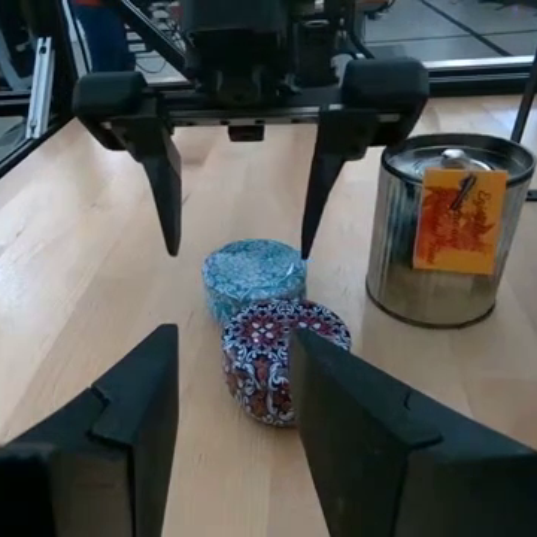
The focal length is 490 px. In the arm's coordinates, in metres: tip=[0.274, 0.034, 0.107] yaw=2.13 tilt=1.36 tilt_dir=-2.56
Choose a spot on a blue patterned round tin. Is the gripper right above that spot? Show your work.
Blue patterned round tin: pixel (252, 270)
Going straight down, the gripper lands: below the picture
Offset right in the picture ~ 0.012 m
Offset up in the picture ~ 0.157 m
Picture right, in the arm's axes = (cos(yaw), sin(yaw)) = (cos(2.13), sin(2.13)) = (-0.531, 0.848)
Picture up, in the arm's axes = (-sin(yaw), cos(yaw)) = (-0.848, -0.531)
Move = offset right * picture right + offset up * picture up = 0.012 * (-0.531, 0.848) + 0.157 * (-0.848, -0.531) = (-0.140, -0.073) m
Goal = tip + move = (0.274, 0.034) + (-0.140, -0.073) = (0.134, -0.039) m
Length of the move = sqrt((-0.140)**2 + (-0.073)**2) = 0.158 m
Lined up (within 0.02 m)? 0.158 >= 0.02, so no
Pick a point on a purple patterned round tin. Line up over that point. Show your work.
Purple patterned round tin: pixel (257, 334)
Going straight down, the gripper lands: below the picture
Offset right in the picture ~ 0.009 m
Offset up in the picture ~ 0.097 m
Picture right, in the arm's axes = (cos(yaw), sin(yaw)) = (cos(2.13), sin(2.13)) = (-0.531, 0.848)
Picture up, in the arm's axes = (-sin(yaw), cos(yaw)) = (-0.848, -0.531)
Move = offset right * picture right + offset up * picture up = 0.009 * (-0.531, 0.848) + 0.097 * (-0.848, -0.531) = (-0.087, -0.044) m
Goal = tip + move = (0.274, 0.034) + (-0.087, -0.044) = (0.187, -0.010) m
Length of the move = sqrt((-0.087)**2 + (-0.044)**2) = 0.097 m
Lined up already (within 0.02 m)? 0.097 >= 0.02, so no
